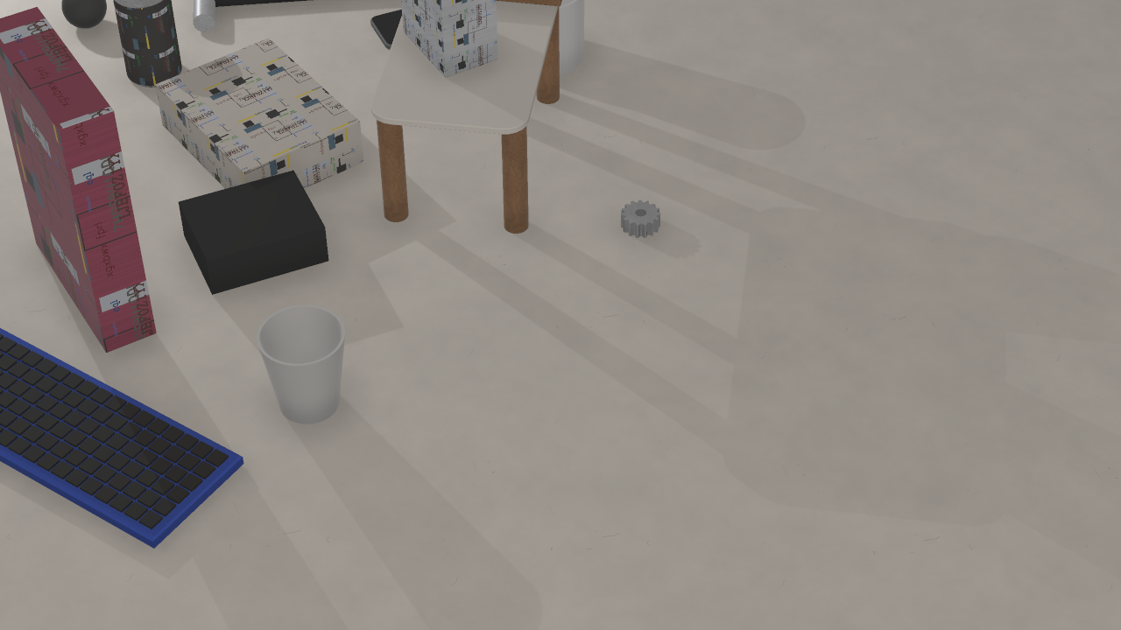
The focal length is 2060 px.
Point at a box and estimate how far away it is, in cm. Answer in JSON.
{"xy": [253, 232], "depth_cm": 219.9}
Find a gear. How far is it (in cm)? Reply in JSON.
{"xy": [640, 219], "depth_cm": 226.1}
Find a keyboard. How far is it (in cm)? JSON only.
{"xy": [102, 445], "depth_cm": 201.9}
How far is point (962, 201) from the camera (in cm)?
230.9
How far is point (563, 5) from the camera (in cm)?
241.9
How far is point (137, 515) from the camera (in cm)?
195.3
